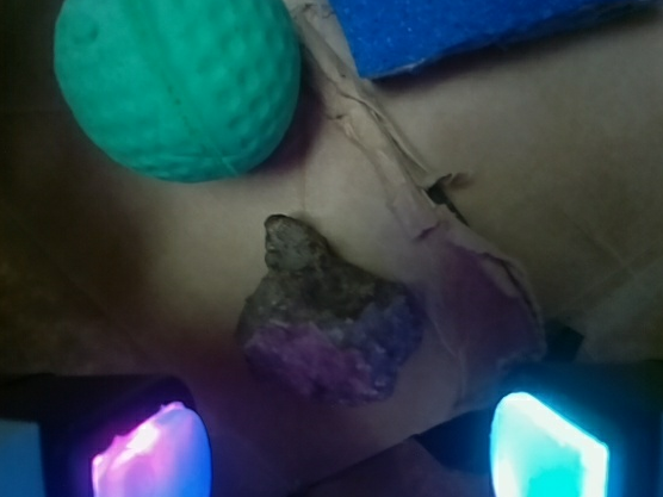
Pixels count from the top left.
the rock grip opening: 31 mm
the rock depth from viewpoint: 68 mm
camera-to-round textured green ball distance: 52 mm
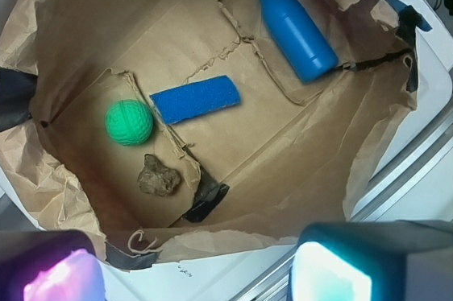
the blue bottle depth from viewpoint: 211 mm
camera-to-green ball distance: 213 mm
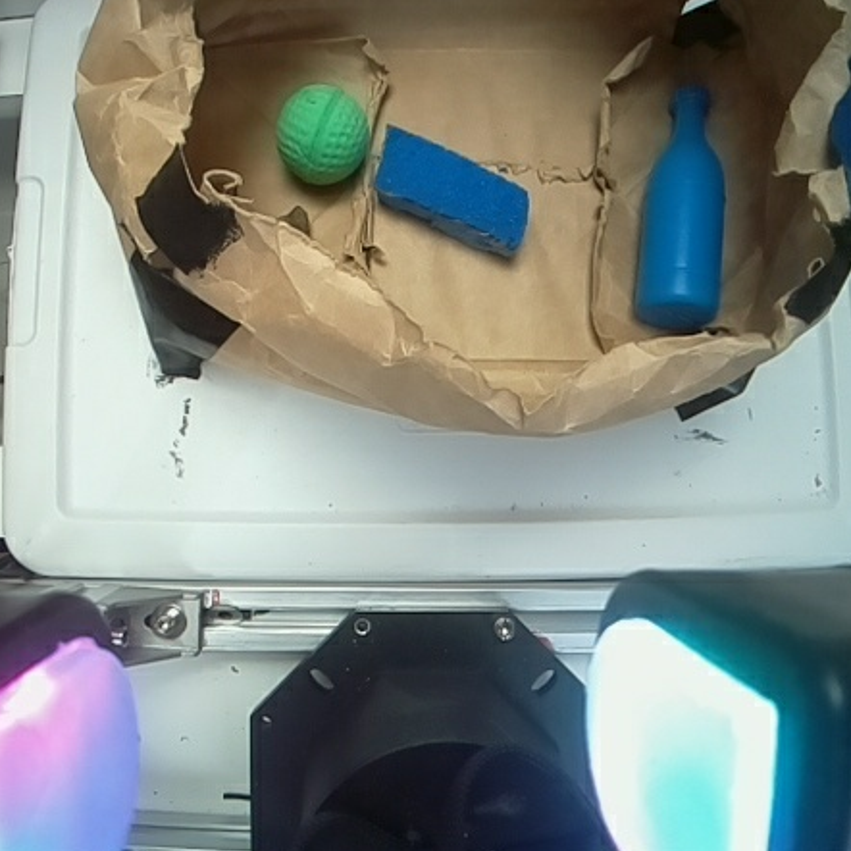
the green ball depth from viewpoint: 257 mm
